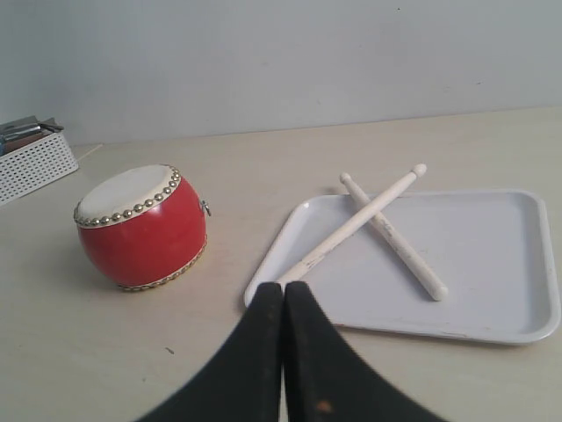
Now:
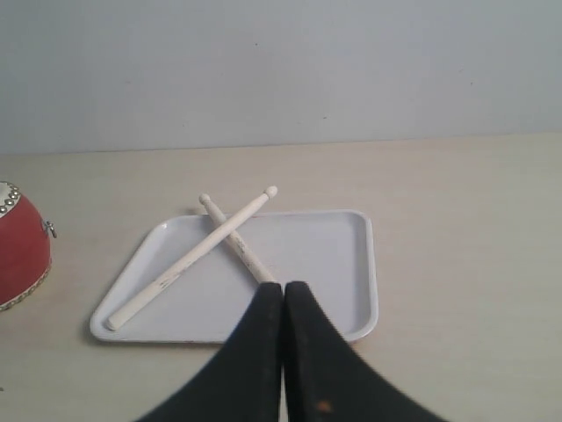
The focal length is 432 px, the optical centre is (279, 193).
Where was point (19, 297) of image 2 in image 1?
[182, 269]
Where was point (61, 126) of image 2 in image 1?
[207, 110]
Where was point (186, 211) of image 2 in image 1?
[326, 190]
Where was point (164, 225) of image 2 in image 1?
[306, 204]
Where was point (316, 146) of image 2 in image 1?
[467, 117]
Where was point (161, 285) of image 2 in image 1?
[307, 265]
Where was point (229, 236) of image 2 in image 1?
[374, 218]
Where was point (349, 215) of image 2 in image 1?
[516, 196]
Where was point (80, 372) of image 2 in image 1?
hidden
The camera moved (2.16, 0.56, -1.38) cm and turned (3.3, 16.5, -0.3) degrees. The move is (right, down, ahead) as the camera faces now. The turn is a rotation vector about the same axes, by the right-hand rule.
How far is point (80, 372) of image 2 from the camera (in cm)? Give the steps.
Same point in image 1: hidden, so can't triangulate
Depth by eye ≈ 36.6 cm
